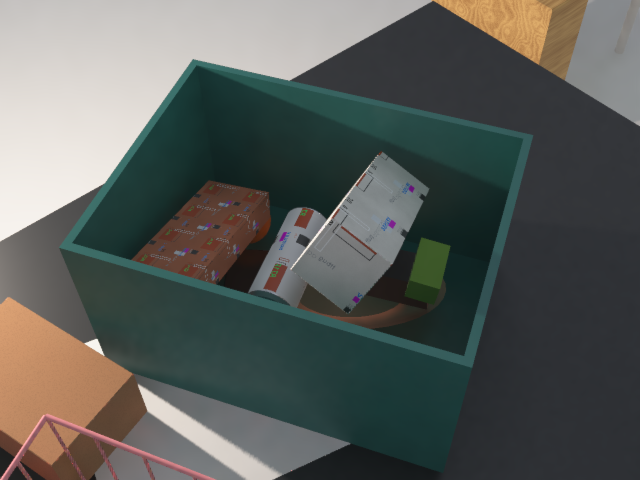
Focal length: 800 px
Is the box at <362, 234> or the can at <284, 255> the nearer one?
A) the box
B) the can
A

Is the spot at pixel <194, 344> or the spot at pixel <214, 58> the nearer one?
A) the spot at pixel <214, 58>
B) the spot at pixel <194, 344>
B

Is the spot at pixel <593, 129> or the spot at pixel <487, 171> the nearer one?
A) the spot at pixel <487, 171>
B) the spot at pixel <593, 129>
A

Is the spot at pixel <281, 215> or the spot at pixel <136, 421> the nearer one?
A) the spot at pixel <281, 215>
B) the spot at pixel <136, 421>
B

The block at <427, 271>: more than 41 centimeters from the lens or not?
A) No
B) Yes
B

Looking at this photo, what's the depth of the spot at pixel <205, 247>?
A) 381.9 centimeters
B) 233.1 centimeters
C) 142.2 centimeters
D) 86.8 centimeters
D

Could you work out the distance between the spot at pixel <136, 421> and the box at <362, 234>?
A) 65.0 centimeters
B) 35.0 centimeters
B

